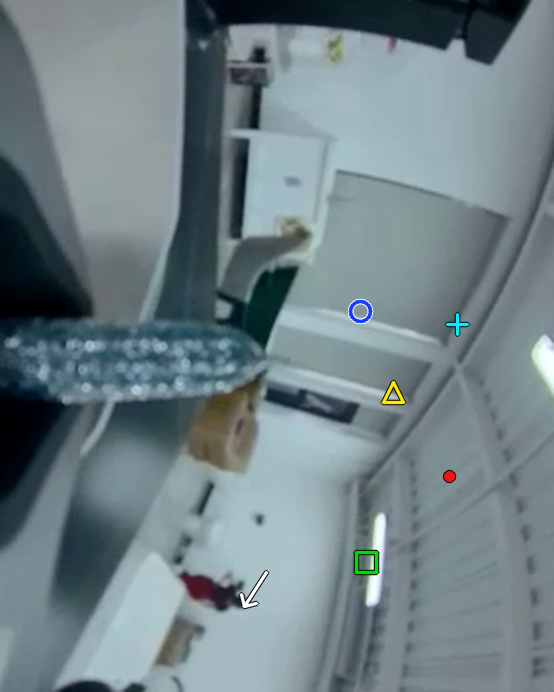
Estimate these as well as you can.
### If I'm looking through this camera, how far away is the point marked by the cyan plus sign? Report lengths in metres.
About 3.10 m.

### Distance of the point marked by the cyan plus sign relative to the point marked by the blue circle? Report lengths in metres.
Around 1.12 m.

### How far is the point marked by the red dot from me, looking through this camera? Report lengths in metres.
2.98 m.

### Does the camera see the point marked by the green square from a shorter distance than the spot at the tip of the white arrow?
no

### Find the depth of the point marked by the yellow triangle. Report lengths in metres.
Around 3.88 m.

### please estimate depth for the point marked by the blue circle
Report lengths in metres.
Maybe 3.34 m.

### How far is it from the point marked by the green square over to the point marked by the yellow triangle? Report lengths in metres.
Roughly 2.66 m.

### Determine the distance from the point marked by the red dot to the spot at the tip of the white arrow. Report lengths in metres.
My estimate is 3.13 m.

